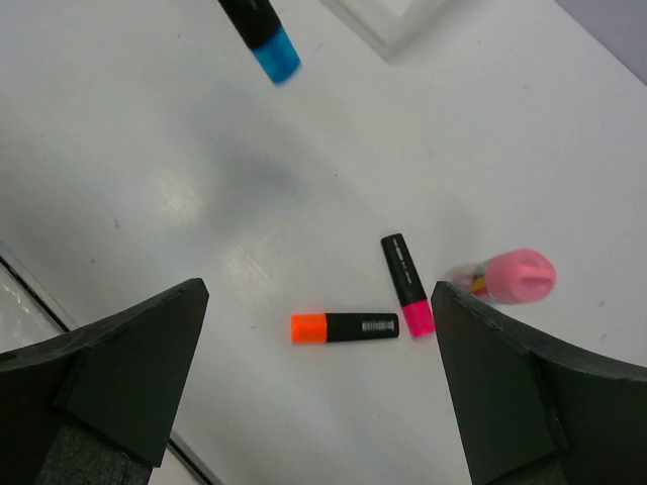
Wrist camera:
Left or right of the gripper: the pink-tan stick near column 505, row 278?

Right

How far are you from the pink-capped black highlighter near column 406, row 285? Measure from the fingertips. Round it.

About 26cm

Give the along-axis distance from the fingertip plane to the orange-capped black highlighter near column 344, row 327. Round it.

About 10cm

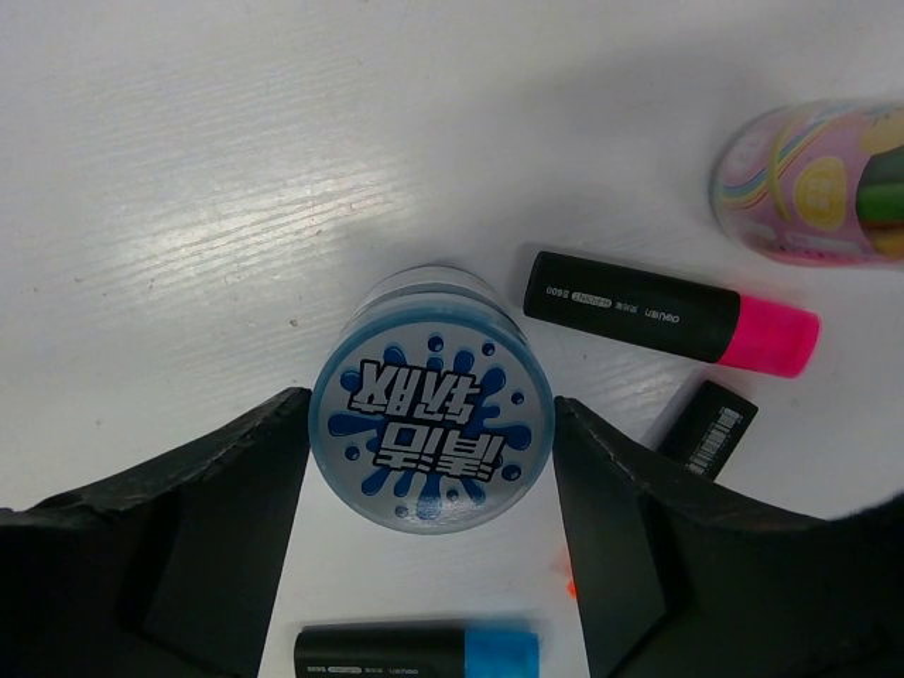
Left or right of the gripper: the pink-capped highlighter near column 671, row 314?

Right

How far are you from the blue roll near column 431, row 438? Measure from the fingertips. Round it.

About 1cm

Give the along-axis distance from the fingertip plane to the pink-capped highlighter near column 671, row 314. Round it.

About 5cm

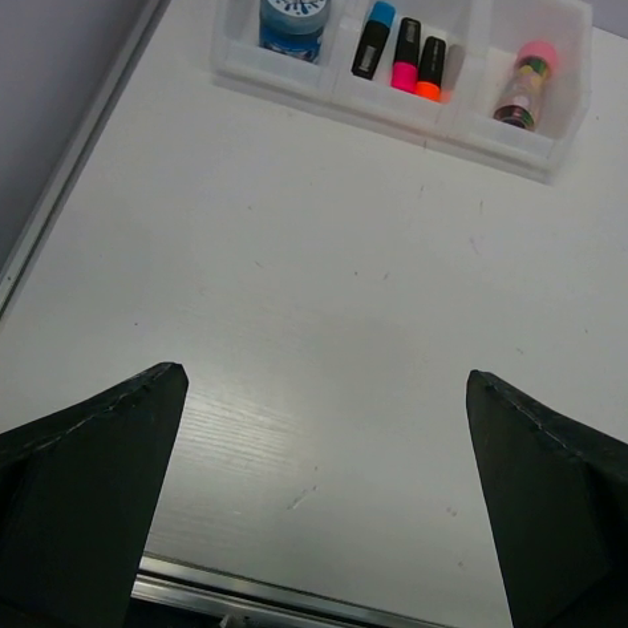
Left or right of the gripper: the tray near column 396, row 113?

Right

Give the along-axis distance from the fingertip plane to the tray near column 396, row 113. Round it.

About 40cm

